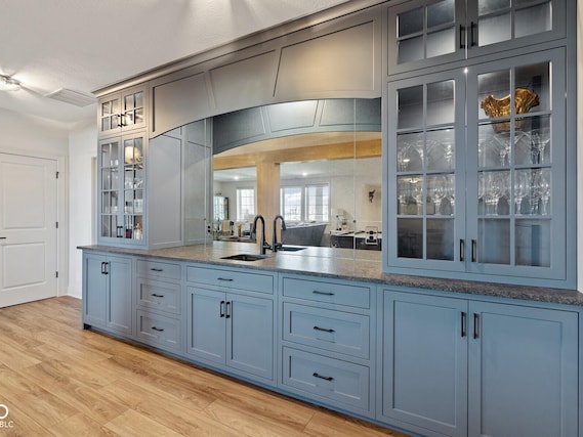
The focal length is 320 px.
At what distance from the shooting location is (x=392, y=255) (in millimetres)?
2066

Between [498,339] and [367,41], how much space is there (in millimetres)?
1921

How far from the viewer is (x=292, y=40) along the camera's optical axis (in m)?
2.40

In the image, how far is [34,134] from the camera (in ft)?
15.2

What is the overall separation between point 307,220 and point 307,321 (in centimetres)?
107

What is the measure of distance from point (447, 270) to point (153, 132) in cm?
291

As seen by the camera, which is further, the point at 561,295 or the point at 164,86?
the point at 164,86

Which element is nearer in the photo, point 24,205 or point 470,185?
point 470,185

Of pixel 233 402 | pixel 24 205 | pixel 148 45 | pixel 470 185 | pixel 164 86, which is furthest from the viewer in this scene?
pixel 24 205

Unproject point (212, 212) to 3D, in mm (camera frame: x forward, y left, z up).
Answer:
(3708, 907, 70)

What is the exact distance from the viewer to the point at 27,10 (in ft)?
7.21

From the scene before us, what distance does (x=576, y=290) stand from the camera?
1.62 metres

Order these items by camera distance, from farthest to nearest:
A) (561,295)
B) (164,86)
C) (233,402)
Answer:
(164,86) → (233,402) → (561,295)

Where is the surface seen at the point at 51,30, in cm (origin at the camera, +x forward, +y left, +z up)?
(243, 181, 143)

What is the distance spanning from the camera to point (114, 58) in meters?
2.90

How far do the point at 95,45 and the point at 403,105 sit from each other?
251 centimetres

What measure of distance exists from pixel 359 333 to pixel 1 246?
494cm

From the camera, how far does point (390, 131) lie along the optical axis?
2068 millimetres

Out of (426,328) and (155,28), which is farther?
(155,28)

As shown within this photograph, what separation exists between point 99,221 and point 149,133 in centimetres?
127

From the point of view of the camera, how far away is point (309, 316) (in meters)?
2.13

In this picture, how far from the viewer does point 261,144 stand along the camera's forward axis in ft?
10.8

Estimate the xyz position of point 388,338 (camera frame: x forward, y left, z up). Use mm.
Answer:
(1894, -566, -698)
